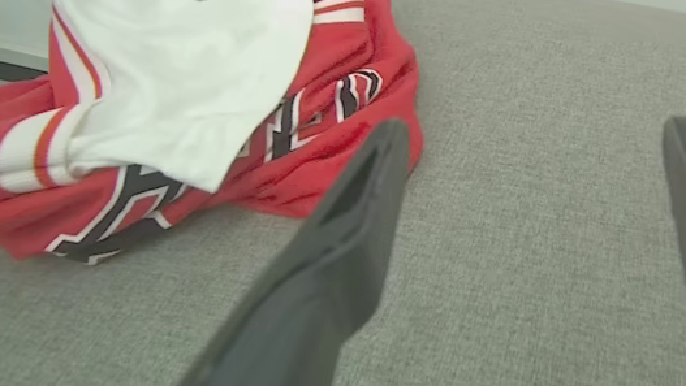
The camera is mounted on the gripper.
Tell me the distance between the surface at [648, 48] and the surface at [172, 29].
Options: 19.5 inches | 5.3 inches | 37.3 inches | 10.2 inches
10.2 inches
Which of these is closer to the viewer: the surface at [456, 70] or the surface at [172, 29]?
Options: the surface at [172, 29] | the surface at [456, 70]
the surface at [172, 29]
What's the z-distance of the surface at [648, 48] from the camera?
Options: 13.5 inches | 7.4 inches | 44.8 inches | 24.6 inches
13.5 inches
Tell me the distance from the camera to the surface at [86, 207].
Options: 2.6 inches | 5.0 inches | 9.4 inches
9.4 inches
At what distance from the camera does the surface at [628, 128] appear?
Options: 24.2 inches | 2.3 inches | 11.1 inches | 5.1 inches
11.1 inches
